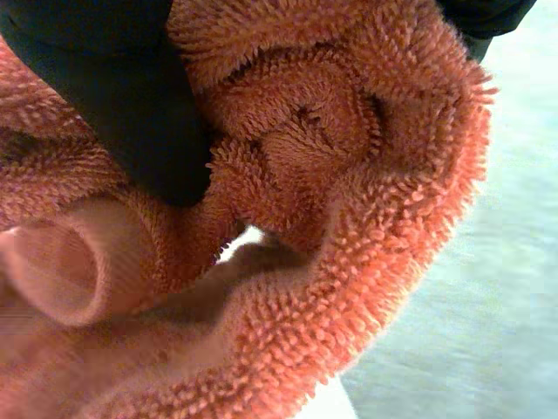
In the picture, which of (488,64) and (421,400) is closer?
(488,64)

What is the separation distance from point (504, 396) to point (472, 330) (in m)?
0.166

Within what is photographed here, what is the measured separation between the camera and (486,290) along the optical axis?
0.569m

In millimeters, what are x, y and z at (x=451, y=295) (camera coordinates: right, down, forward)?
(289, 146, 563)

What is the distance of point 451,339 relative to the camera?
22.98 inches

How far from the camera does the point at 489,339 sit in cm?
59.4

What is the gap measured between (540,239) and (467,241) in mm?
130

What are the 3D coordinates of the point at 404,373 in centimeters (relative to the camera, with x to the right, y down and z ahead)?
(22.2, 28.7, 58.8)

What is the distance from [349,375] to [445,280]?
22.5cm

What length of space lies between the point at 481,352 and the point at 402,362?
147 millimetres

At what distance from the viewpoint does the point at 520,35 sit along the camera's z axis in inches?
18.71

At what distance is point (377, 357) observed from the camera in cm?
57.4

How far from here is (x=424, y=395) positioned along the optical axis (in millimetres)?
604

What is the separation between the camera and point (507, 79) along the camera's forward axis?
0.488 m

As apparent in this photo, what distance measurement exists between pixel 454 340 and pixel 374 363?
0.146 meters

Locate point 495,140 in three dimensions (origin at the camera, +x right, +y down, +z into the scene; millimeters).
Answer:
(328, -98, 508)

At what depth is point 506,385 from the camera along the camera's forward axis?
0.621 metres

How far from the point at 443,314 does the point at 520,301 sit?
142 millimetres

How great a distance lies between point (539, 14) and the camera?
47.2 cm

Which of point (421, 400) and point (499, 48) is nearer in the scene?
point (499, 48)
